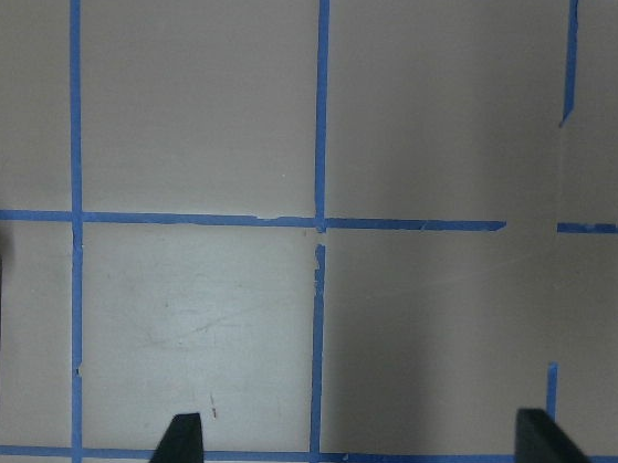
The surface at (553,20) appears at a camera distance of 50 cm.
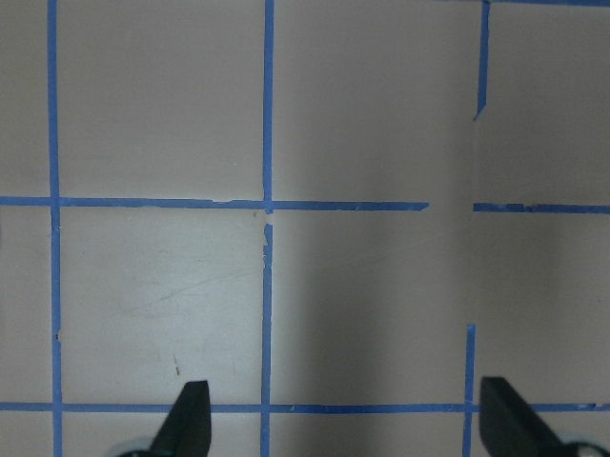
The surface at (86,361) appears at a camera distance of 51 cm.
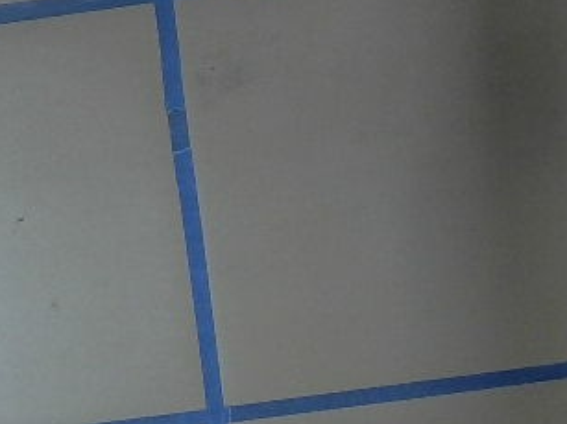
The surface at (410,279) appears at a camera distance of 49 cm.
